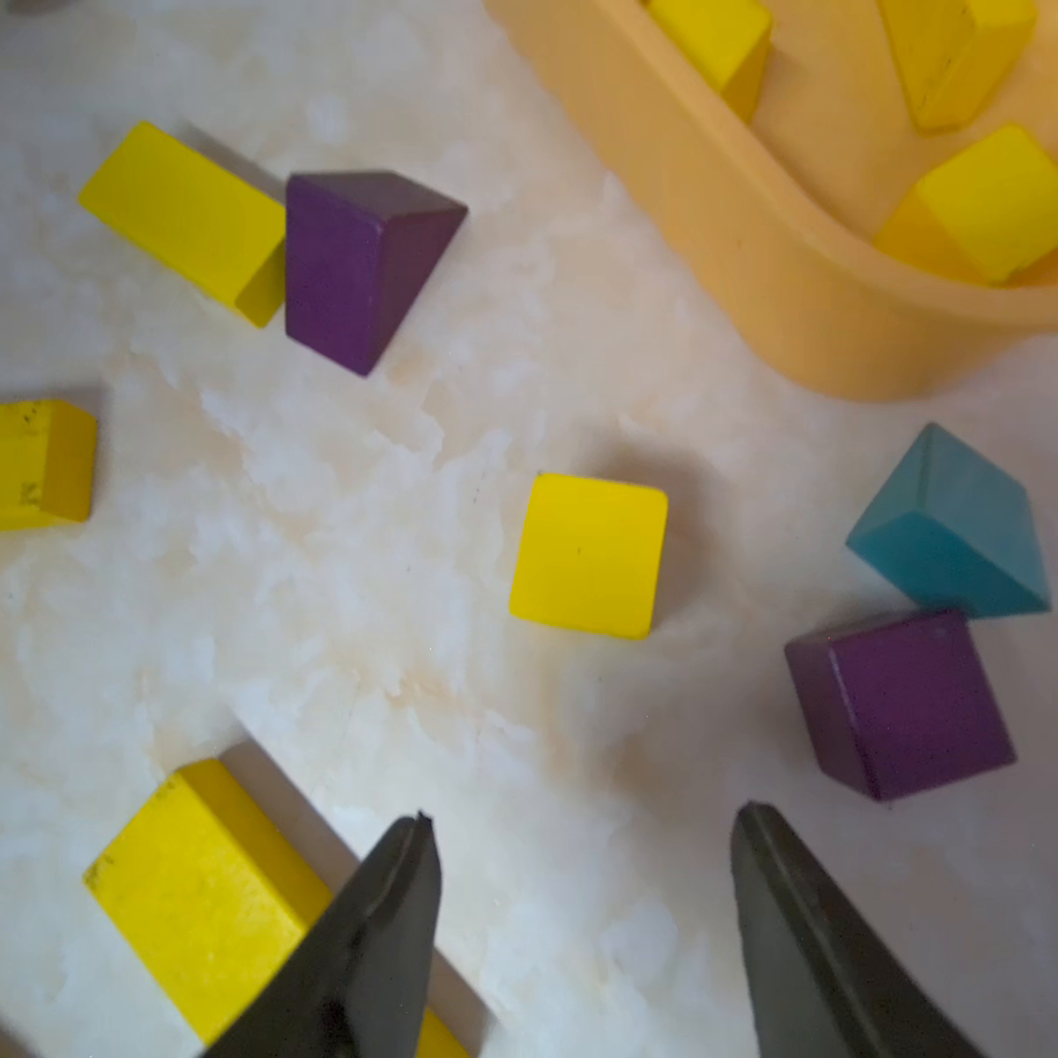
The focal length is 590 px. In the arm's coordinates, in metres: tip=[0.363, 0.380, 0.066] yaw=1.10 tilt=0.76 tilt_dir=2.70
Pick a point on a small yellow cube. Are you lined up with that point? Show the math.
Small yellow cube: at (587, 553)
Going straight down, the gripper lands at: (594, 798)
Gap right in the picture ≈ 0.000 m
Gap up in the picture ≈ 0.049 m
Picture right, in the arm's axes = (cos(yaw), sin(yaw)) = (cos(1.10), sin(1.10)) = (0.454, 0.891)
Picture up, in the arm's axes = (-sin(yaw), cos(yaw)) = (-0.891, 0.454)
Move = gap right · picture right + gap up · picture up = 0.000 · (0.454, 0.891) + 0.049 · (-0.891, 0.454) = (-0.044, 0.022) m
Target = tip + move = (0.363, 0.380) + (-0.044, 0.022) = (0.319, 0.402) m
Length of the move = √((-0.044)² + 0.022²) = 0.049 m
Lined up (within 0.02 m)? 0.049 ≥ 0.02, so no
